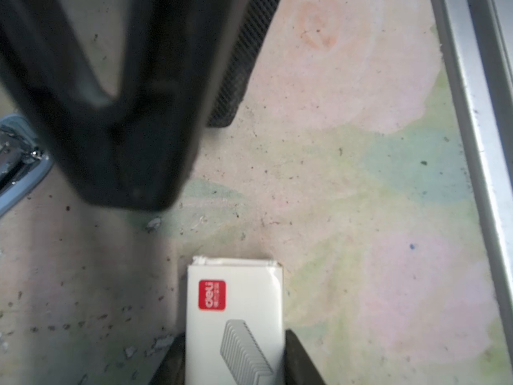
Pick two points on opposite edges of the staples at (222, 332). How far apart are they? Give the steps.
Real span ≈ 3.0 cm
Opposite edges: (186, 332), (284, 332)
Apparent span = 284 - 186 = 98 px
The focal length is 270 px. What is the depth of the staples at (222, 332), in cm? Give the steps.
Depth = focal length · real span / apparent span = 270 · 3.0 / 98 = 8.3 cm
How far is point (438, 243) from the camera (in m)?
0.10
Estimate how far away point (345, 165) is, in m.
0.10
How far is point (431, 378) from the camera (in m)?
0.09
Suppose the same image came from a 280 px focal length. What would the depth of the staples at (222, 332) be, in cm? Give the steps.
Depth = focal length · real span / apparent span = 280 · 3.0 / 98 = 8.6 cm
